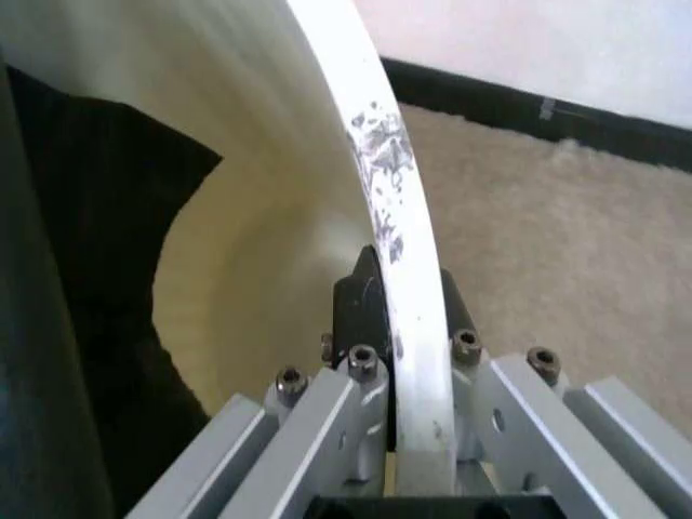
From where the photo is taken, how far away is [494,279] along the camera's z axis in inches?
16.02

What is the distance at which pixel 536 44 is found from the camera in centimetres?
32.7

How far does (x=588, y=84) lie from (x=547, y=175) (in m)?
0.088

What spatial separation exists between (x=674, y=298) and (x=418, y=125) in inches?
12.82

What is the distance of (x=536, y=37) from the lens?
1.048ft

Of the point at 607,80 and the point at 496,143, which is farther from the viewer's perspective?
the point at 496,143

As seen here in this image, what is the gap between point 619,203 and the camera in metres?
0.408

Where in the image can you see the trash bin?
(373, 162)

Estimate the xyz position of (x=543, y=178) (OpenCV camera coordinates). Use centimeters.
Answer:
(24.4, -7.3, 41.7)

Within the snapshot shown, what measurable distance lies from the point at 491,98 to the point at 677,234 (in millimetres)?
246

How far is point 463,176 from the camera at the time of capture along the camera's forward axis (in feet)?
1.394

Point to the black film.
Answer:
[76, 271]

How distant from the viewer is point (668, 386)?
38.0 centimetres

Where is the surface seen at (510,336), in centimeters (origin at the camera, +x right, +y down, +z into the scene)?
(19.5, 6.5, 39.8)

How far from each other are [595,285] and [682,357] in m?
0.106

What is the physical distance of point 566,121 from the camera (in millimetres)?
389

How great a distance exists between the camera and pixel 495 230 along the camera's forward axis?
41.4 centimetres
